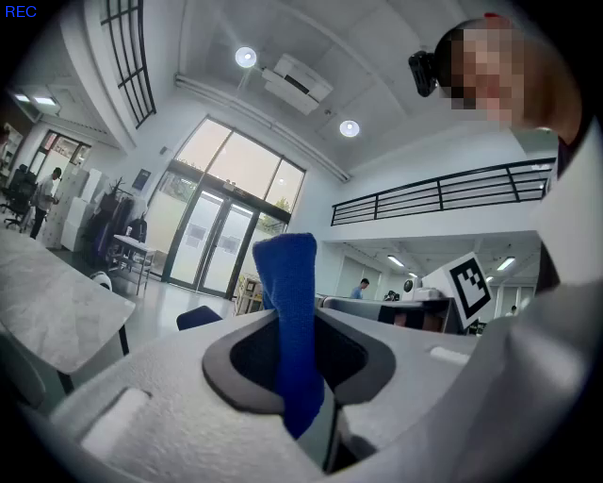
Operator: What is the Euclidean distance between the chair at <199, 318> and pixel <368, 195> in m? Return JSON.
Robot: {"result_m": 4.08}
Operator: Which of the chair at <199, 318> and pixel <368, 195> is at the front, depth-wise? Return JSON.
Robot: {"result": "chair at <199, 318>"}
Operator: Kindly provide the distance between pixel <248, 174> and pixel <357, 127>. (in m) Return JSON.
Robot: {"result_m": 3.10}
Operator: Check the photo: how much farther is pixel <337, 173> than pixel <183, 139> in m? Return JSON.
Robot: {"result_m": 2.00}
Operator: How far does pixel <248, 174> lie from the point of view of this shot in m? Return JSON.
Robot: {"result_m": 3.55}
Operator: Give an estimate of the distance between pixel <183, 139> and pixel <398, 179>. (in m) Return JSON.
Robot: {"result_m": 5.33}
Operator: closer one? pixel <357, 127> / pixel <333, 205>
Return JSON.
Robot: {"result": "pixel <357, 127>"}
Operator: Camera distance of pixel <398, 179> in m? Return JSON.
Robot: {"result_m": 2.90}
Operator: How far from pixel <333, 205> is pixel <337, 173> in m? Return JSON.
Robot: {"result_m": 1.11}
